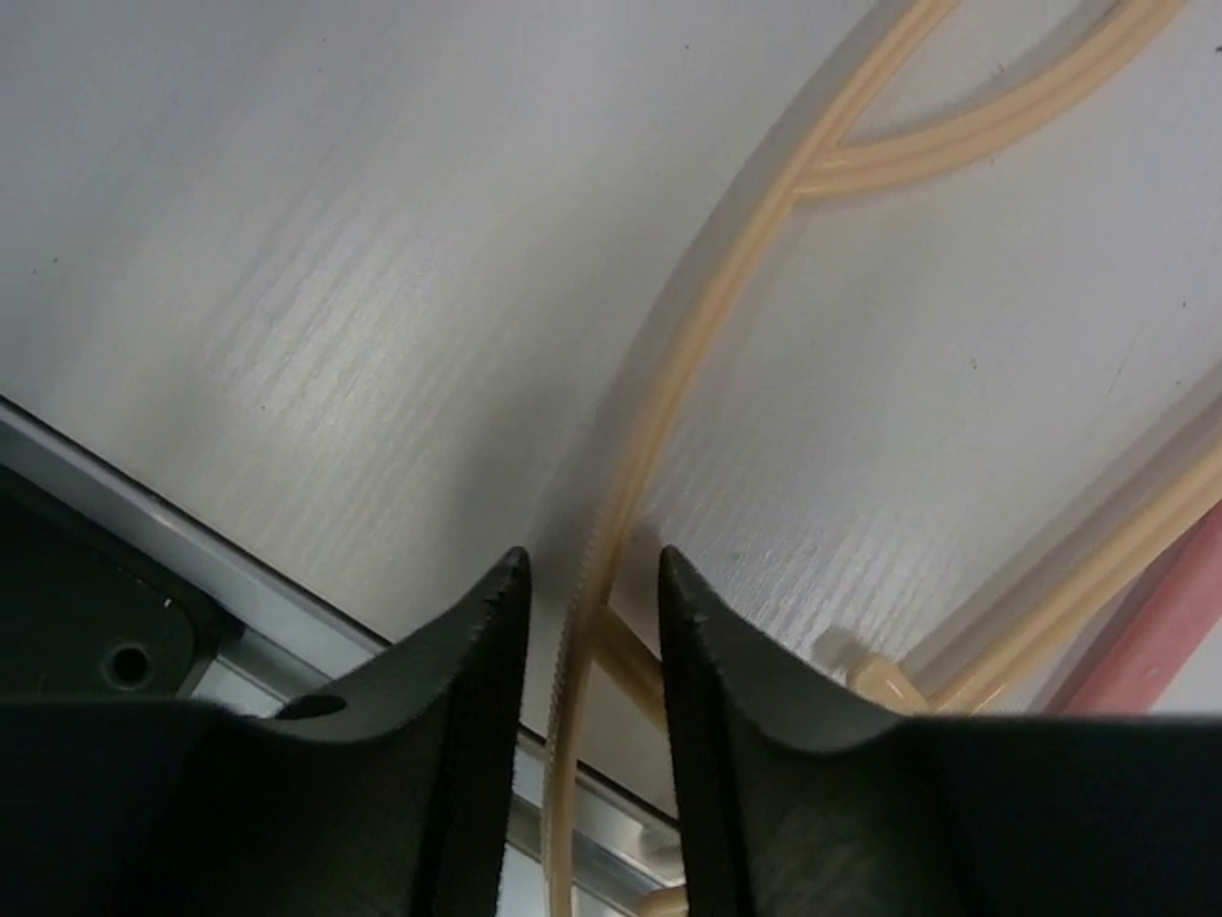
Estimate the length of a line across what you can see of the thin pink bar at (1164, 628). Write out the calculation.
Actual span ≈ 1.5 cm
Edges: (1140, 610), (1193, 650)
Apparent span = sqrt((1193 - 1140)^2 + (650 - 610)^2) = 66 px
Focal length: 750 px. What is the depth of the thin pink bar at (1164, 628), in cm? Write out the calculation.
Depth = focal length * actual span / apparent span = 750 * 1.5 / 66 = 17.0 cm
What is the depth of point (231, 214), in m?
0.153
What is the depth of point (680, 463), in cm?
15.5
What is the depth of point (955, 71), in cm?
15.6
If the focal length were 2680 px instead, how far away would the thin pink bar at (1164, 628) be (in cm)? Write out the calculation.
Depth = focal length * actual span / apparent span = 2680 * 1.5 / 66 = 60.9 cm
